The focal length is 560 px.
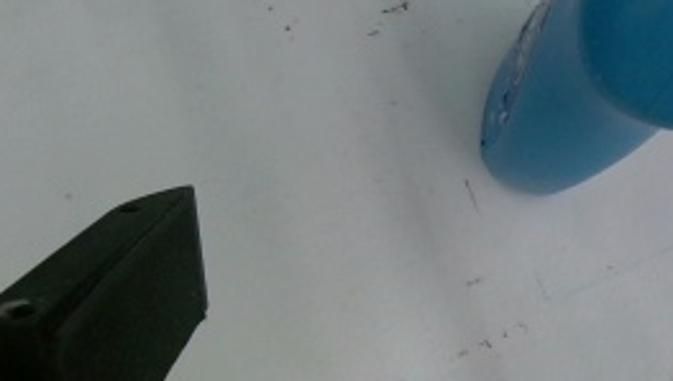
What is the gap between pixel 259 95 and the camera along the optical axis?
269 millimetres

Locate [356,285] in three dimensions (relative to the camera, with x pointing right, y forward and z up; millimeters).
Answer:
(10, 253, -43)

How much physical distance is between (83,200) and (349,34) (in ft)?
0.479

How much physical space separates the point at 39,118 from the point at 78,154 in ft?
0.086

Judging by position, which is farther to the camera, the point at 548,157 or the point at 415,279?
the point at 415,279

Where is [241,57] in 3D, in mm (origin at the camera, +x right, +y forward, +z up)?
(-44, 272, 64)

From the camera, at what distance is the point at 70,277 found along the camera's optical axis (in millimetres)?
73

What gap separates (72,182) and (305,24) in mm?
131

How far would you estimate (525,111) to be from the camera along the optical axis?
0.173 m

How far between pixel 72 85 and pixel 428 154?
172 mm

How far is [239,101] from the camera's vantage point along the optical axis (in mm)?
270

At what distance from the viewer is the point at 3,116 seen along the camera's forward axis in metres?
0.282

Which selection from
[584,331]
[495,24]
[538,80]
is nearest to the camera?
[538,80]

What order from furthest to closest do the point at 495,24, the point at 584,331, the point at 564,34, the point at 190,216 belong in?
the point at 495,24 → the point at 584,331 → the point at 564,34 → the point at 190,216

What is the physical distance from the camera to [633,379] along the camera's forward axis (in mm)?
234

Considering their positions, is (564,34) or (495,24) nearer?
(564,34)

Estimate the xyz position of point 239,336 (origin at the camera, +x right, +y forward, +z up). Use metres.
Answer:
(-0.042, 0.257, -0.065)

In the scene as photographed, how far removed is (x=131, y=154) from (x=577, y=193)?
0.208 meters

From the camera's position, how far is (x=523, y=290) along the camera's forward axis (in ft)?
0.801

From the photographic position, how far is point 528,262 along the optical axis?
0.245 m

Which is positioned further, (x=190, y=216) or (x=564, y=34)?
(x=564, y=34)

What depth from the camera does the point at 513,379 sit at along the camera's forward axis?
0.240m

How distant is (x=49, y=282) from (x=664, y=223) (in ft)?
0.820
